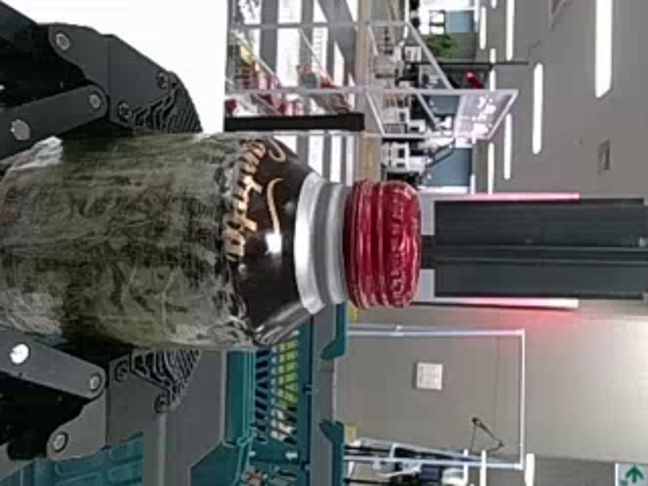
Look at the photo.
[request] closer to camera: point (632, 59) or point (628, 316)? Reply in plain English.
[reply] point (628, 316)
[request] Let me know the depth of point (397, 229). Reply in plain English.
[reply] I'd estimate 0.13 m.
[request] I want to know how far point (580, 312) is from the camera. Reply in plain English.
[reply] Somewhere near 2.02 m.
